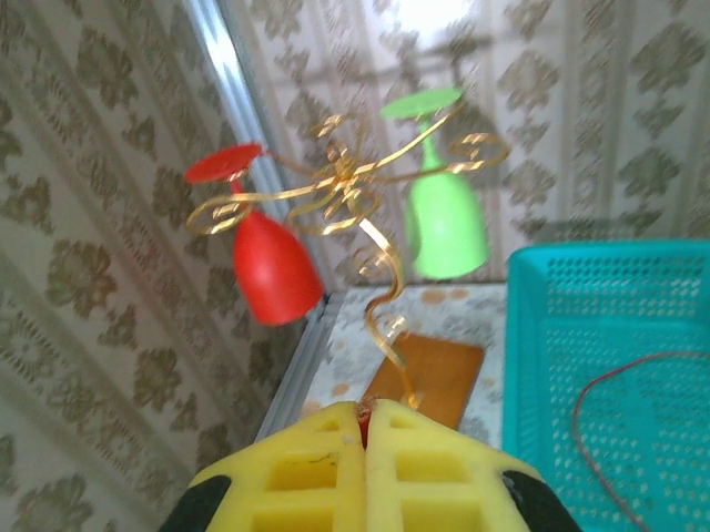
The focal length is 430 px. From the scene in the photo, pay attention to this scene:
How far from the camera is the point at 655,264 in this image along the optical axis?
20.19 inches

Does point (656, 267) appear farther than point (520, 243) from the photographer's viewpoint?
No

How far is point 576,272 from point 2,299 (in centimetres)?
58.4

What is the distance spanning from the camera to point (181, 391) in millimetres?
474

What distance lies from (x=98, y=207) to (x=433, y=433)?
0.403 metres

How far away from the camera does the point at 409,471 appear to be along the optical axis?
73 mm

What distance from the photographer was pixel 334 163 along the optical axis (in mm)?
340

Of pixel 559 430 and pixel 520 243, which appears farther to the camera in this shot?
pixel 520 243

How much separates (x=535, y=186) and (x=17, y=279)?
1.871 feet

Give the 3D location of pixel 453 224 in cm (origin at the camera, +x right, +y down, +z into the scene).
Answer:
(9.0, -4.0, 41.3)

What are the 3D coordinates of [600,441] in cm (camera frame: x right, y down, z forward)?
(24.8, 17.9, 43.8)

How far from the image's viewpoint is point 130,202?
41.9cm

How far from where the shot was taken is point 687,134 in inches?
19.66

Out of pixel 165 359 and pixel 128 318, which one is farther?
pixel 165 359

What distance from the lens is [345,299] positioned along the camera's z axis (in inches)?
28.58

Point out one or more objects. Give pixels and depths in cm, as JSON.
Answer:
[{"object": "wooden board", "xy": [427, 371], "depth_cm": 54.4}, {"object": "teal basket", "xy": [555, 333], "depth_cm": 56.4}]

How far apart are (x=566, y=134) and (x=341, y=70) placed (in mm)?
293

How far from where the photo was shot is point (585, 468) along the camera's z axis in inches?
16.58
